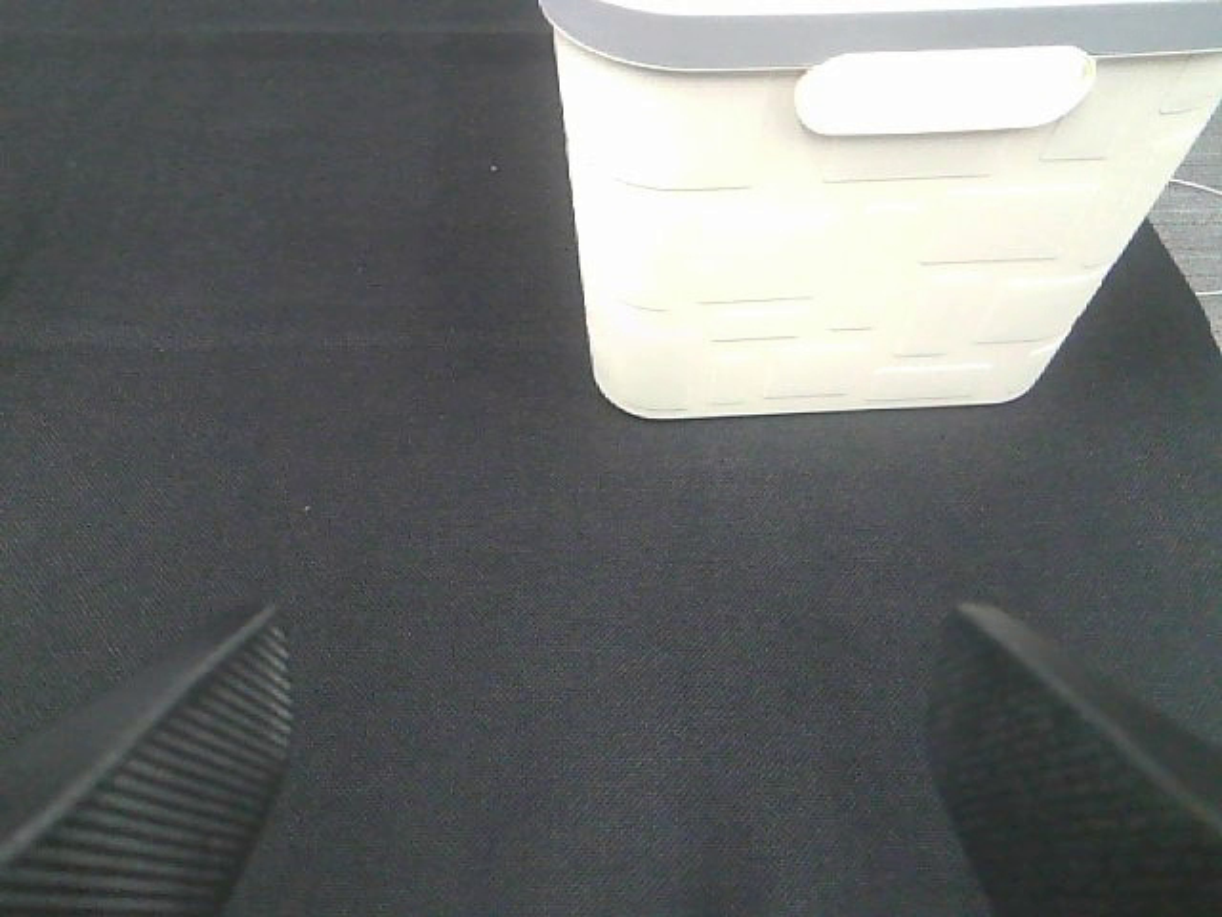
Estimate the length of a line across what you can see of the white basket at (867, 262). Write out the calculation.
True size ~ 20.7 cm
Edges: (578, 224), (1128, 239)
Apparent size = sqrt((1128 - 578)**2 + (239 - 224)**2) = 550 px
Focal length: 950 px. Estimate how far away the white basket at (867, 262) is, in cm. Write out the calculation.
Distance from the camera = focal length * true size / apparent size = 950 * 20.7 / 550 = 35.8 cm
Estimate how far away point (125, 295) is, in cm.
49.9
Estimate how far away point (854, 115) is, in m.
0.303
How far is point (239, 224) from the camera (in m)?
0.533
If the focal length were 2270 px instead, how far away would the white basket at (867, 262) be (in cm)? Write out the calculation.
Distance from the camera = focal length * true size / apparent size = 2270 * 20.7 / 550 = 85.4 cm
